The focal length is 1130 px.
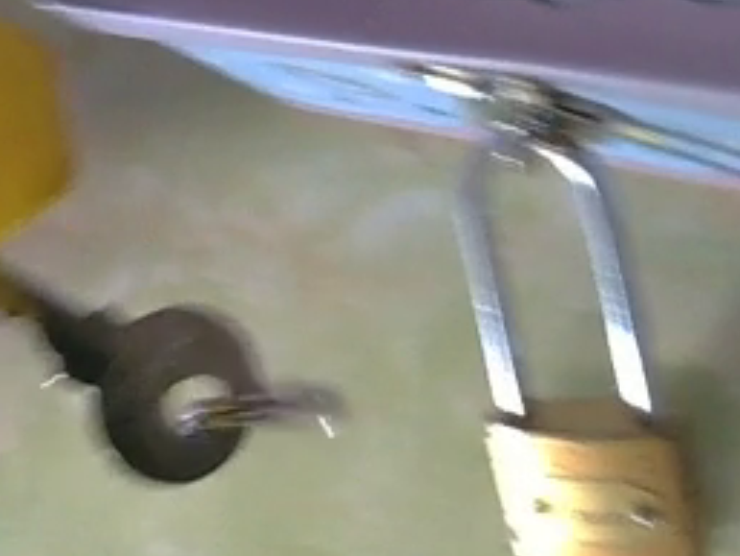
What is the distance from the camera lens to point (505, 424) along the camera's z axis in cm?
18.9

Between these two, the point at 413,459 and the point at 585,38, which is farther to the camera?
the point at 413,459

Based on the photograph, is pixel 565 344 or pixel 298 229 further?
pixel 298 229

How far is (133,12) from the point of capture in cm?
17.0

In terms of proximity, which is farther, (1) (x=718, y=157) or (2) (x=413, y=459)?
(2) (x=413, y=459)

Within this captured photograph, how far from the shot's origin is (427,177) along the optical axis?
226mm

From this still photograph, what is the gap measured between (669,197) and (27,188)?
0.457 feet

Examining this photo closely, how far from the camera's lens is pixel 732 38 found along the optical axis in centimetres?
12.6

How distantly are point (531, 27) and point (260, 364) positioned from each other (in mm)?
120

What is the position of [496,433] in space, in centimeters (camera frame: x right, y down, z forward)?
(2.0, 2.5, 19.1)

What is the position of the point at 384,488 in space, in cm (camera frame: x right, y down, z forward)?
(0.2, 4.0, 22.1)

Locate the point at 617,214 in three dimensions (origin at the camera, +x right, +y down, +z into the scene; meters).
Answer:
(0.043, -0.012, 0.206)

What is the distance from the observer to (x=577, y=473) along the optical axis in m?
0.184

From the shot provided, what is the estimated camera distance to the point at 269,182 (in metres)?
0.245

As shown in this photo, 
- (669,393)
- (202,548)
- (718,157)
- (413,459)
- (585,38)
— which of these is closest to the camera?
(585,38)

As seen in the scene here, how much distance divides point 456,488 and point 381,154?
2.66 inches

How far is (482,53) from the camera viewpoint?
0.460ft

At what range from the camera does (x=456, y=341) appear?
21.8 centimetres

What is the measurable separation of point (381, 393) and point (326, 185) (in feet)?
0.148

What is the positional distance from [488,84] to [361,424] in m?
0.092

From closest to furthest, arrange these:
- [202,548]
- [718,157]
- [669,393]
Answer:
[718,157] < [669,393] < [202,548]

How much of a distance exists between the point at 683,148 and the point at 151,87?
0.459 feet

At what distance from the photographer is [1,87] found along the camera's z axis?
87mm
